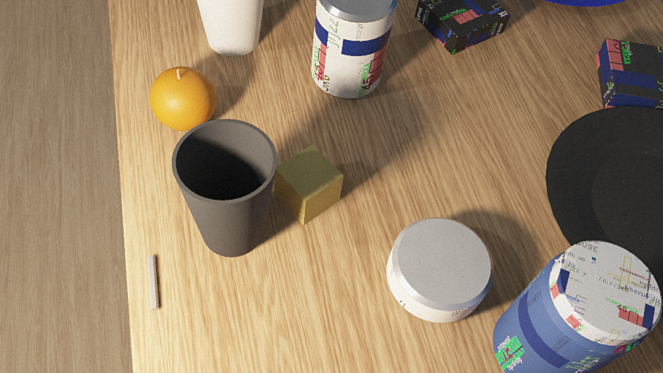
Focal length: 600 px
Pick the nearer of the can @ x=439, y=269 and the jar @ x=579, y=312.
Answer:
the jar
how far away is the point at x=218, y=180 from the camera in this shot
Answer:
about 0.502 metres
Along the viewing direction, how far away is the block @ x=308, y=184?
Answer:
about 0.505 metres
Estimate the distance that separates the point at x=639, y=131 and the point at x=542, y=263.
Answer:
about 0.196 metres
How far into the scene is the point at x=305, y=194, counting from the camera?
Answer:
about 0.500 metres
